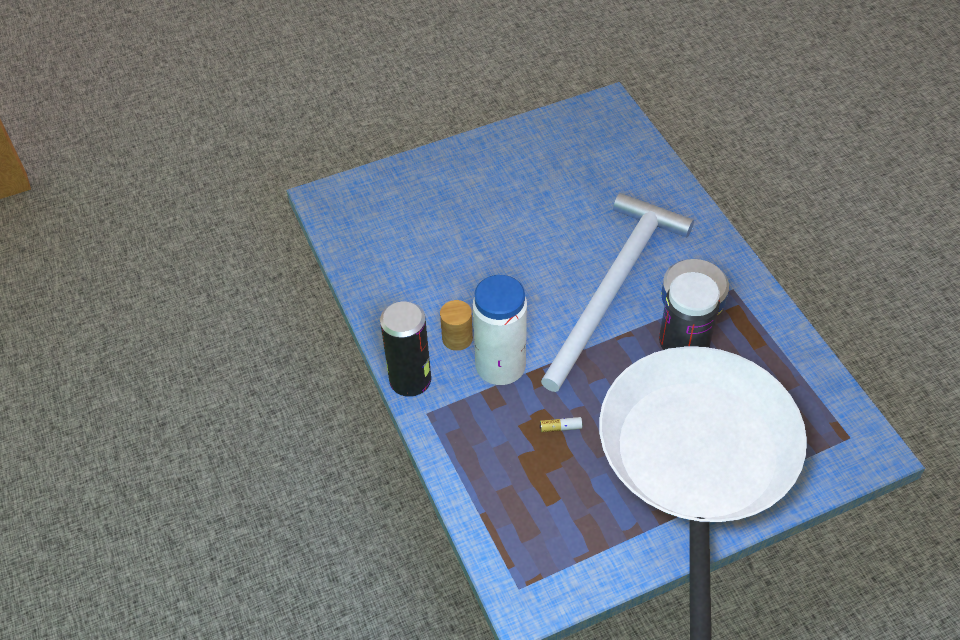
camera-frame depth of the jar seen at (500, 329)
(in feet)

around 4 ft

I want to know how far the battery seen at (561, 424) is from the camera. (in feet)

around 4 ft

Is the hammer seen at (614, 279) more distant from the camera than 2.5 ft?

yes

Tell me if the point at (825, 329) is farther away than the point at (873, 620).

yes

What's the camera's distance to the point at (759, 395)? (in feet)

around 5 ft

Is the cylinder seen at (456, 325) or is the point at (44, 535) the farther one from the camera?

the point at (44, 535)

